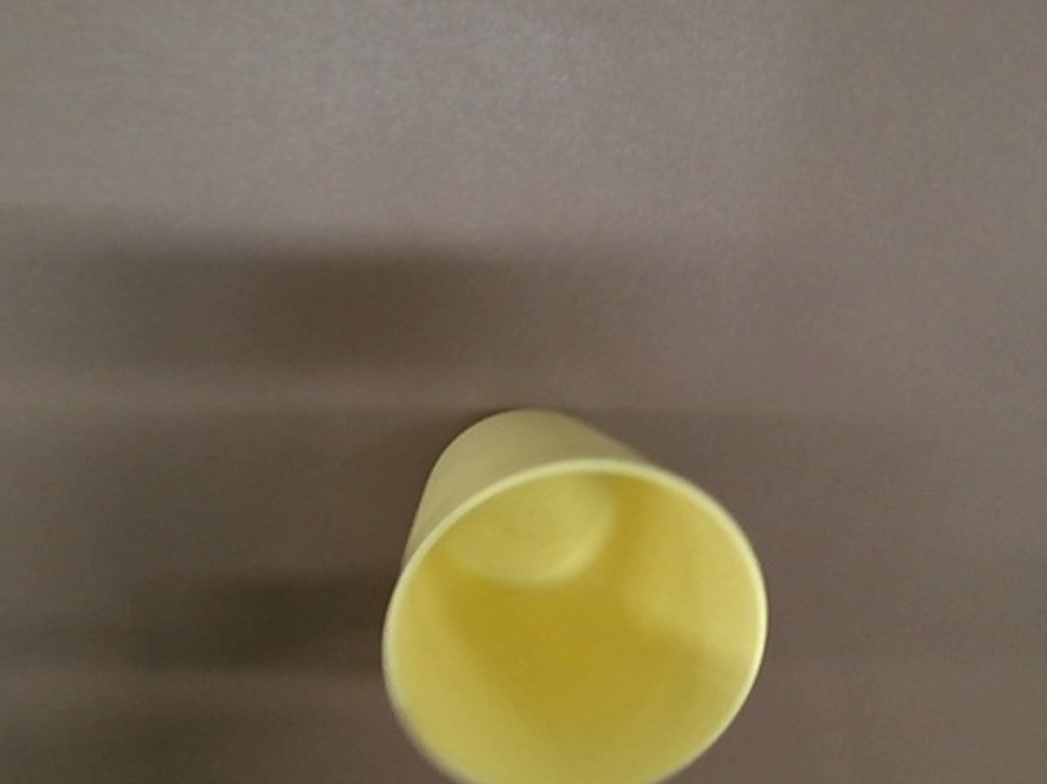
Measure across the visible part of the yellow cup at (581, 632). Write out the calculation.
True size: about 7.9 cm
Endpoints: (407, 545), (738, 711)
Apparent size = sqrt((738 - 407)^2 + (711 - 545)^2) = 370 px
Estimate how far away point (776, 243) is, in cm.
23.4
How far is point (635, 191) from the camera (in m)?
0.226
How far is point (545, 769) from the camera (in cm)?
19.8
